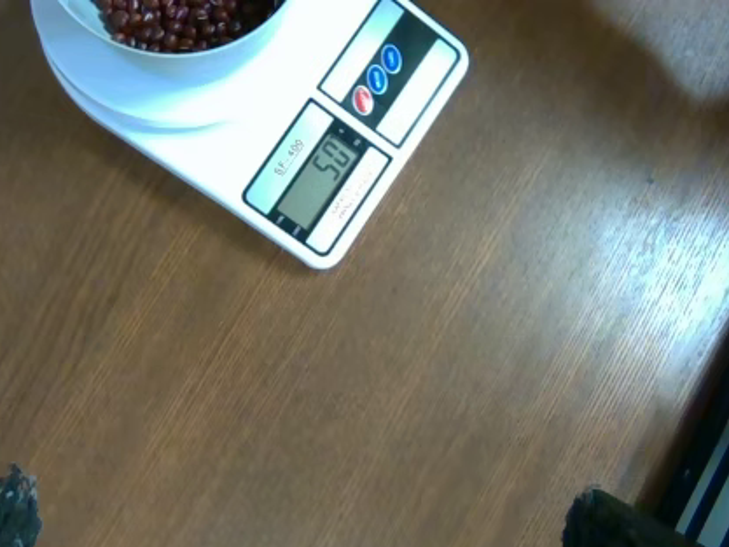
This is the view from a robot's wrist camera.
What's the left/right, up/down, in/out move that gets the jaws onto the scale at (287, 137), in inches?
Should be 0.5 in to the left, 0.9 in up and 9.6 in forward.
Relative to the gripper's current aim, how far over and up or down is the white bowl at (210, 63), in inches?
I'd say 1.7 in to the left and 2.4 in up.
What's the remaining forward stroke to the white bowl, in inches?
8.1 in or so.
